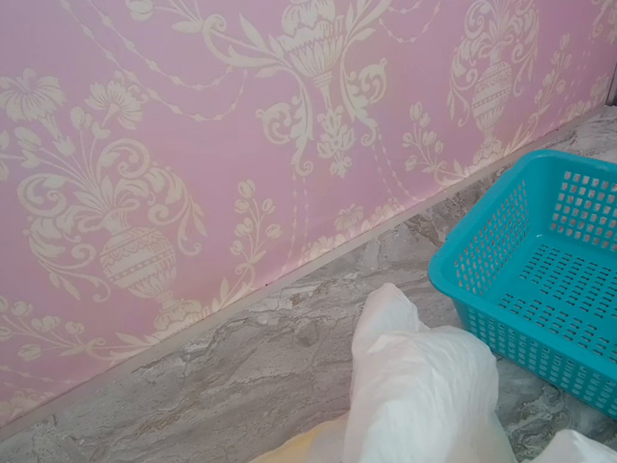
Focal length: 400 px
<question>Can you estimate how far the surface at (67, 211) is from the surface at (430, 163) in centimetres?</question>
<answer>50.2</answer>
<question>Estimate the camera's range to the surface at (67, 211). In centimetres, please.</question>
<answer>45.8</answer>
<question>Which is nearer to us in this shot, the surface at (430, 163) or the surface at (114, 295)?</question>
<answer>surface at (114, 295)</answer>
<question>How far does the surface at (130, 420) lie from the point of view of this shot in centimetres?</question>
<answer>48.2</answer>
